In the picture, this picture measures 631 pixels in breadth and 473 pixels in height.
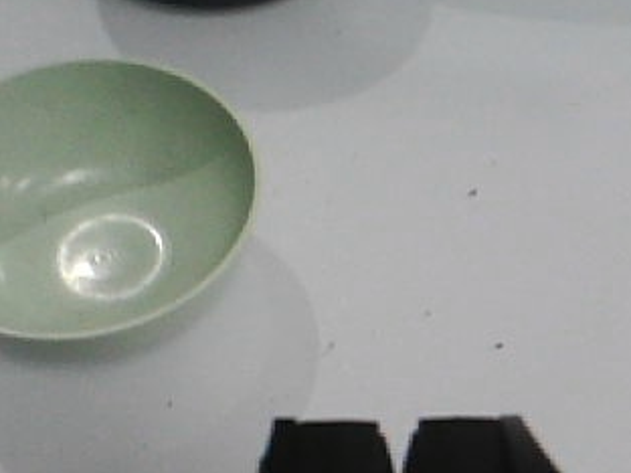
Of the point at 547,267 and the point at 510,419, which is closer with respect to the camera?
the point at 510,419

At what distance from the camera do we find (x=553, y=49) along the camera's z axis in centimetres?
51.5

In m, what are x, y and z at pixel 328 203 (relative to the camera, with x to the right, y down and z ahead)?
(0.006, -0.015, 0.457)

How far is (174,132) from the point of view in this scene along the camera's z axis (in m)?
0.44

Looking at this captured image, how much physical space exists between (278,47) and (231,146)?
110mm

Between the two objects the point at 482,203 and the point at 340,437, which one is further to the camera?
the point at 482,203

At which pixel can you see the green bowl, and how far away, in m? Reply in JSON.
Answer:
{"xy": [77, 197], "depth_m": 0.461}

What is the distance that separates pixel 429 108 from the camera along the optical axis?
0.49 metres

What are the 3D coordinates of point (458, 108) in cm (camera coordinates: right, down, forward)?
(7.1, -6.4, 49.0)

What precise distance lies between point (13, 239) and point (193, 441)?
4.98 inches

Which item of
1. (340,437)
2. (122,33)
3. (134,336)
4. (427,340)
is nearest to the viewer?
(340,437)

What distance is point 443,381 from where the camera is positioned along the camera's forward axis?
406 mm

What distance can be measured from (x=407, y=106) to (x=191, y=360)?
0.557 ft

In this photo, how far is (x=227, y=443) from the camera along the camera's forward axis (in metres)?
0.39

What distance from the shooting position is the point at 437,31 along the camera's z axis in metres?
0.52

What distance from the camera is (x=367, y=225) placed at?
1.476 feet

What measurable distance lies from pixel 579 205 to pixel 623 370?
0.09 metres

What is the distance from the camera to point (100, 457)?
38.8 cm
